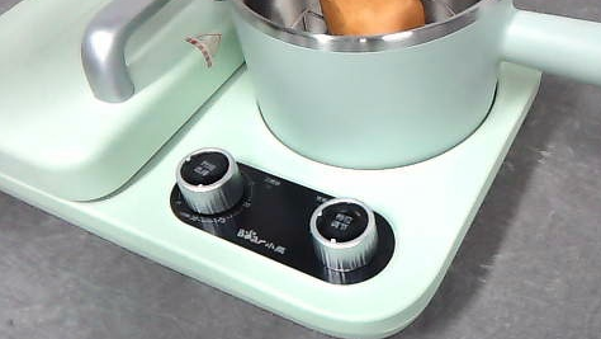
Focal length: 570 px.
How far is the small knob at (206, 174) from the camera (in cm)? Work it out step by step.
True span ~ 3.7 cm
Endpoints: (195, 151), (225, 211)
Apparent span = sqrt((225 - 195)**2 + (211 - 151)**2) = 67 px
Depth = focal length * true span / apparent span = 570 * 3.7 / 67 = 31.5 cm
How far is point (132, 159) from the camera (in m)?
0.330
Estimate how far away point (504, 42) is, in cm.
29.9
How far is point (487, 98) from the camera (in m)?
0.334
